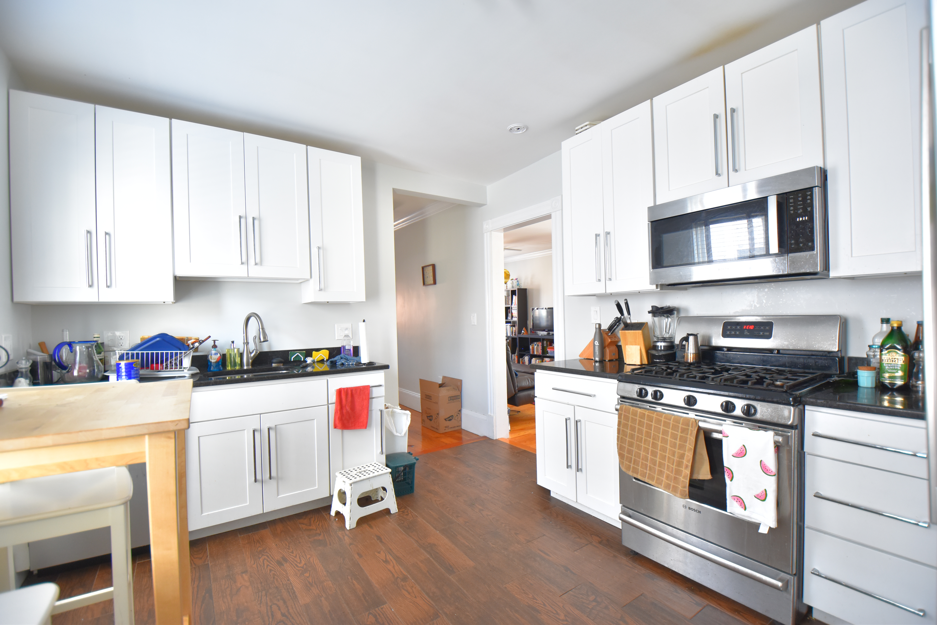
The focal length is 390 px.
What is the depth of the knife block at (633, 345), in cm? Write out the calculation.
Endpoints: (635, 322), (635, 364)
Actual span ≈ 26.3 cm
Apparent span = 364 − 322 = 42 px
Depth = focal length × actual span / apparent span = 390 × 26.3 / 42 = 244.2 cm
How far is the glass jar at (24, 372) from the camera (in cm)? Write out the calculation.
Endpoints: (23, 357), (23, 387)
Actual span ≈ 15.6 cm
Apparent span = 387 − 357 = 30 px
Depth = focal length × actual span / apparent span = 390 × 15.6 / 30 = 202.8 cm
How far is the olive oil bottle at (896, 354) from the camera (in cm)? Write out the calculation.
Endpoints: (897, 320), (893, 388)
Actual span ≈ 28.4 cm
Apparent span = √((897 − 893)² + (388 − 320)²) = 68 px
Depth = focal length × actual span / apparent span = 390 × 28.4 / 68 = 162.9 cm
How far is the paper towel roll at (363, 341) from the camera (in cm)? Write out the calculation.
Endpoints: (361, 321), (365, 363)
Actual span ≈ 29.4 cm
Apparent span = √((365 − 361)² + (363 − 321)²) = 42 px
Depth = focal length × actual span / apparent span = 390 × 29.4 / 42 = 273.0 cm
